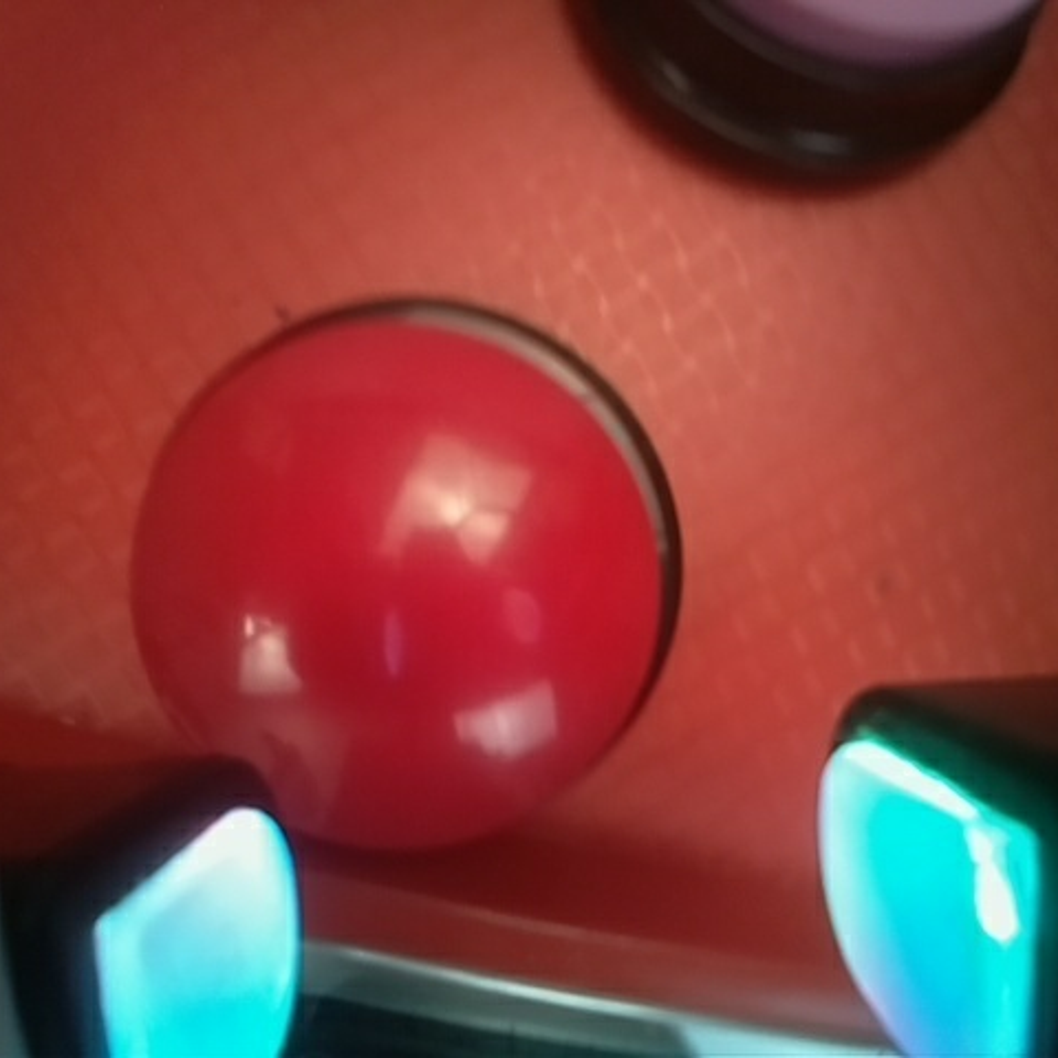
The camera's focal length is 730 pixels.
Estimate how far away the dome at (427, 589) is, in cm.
9.8
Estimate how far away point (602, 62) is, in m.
0.12
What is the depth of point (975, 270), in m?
0.13
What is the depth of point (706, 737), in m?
0.13
